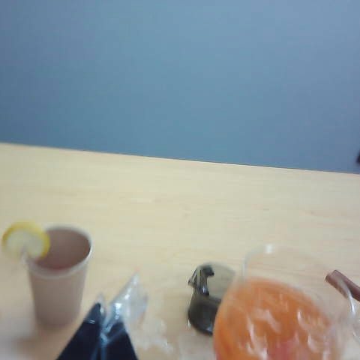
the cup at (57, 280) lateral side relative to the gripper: Left
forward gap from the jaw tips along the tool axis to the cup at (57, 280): 18.1 centimeters
